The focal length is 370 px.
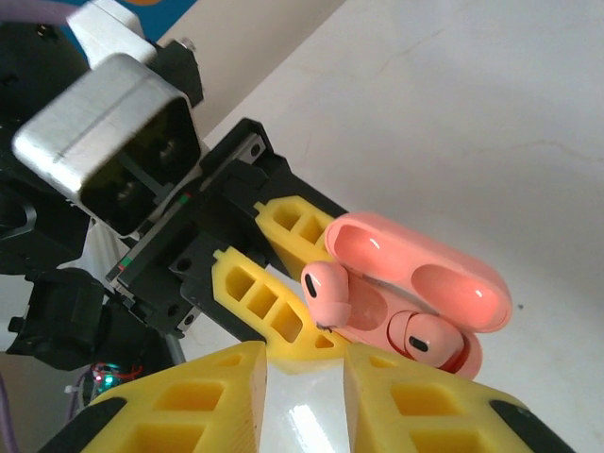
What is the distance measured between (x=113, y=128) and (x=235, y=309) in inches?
2.82

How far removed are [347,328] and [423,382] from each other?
0.174 feet

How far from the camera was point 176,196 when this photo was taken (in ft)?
0.533

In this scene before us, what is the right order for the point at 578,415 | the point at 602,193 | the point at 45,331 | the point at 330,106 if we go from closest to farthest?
the point at 578,415 → the point at 602,193 → the point at 45,331 → the point at 330,106

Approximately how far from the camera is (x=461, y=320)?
0.359ft

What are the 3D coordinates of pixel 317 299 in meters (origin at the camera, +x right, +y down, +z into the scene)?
(0.006, 0.024, 0.117)

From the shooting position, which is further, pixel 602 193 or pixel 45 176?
pixel 602 193

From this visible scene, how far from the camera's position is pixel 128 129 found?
0.310 feet

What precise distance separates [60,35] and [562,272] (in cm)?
34.1

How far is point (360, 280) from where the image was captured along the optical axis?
5.00 inches

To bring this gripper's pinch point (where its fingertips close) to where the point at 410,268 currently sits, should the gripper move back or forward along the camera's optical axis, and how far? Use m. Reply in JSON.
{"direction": "forward", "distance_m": 0.019}

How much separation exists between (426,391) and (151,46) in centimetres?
12.1

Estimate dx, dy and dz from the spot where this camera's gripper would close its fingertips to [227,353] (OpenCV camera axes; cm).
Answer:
(-1.7, -0.6, -1.2)

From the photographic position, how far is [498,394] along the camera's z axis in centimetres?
6.5

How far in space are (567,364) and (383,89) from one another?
34.1 centimetres

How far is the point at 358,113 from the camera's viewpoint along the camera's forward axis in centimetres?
45.4

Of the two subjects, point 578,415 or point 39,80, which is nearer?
point 39,80

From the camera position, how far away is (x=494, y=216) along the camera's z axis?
1.036ft

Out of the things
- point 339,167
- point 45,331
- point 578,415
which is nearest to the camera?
point 578,415

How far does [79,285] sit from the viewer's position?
36.9cm

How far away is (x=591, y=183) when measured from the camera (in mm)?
290

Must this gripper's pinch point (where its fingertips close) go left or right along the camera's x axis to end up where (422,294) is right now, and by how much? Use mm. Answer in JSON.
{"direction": "right", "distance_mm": 37}

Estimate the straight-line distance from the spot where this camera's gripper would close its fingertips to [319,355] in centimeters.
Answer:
3.6

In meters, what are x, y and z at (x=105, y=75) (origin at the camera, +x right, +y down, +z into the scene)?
(-0.052, -0.040, 0.098)

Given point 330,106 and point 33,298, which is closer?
point 33,298

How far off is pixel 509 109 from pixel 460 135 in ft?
0.162

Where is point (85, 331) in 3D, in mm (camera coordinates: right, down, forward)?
(-209, 105, 359)
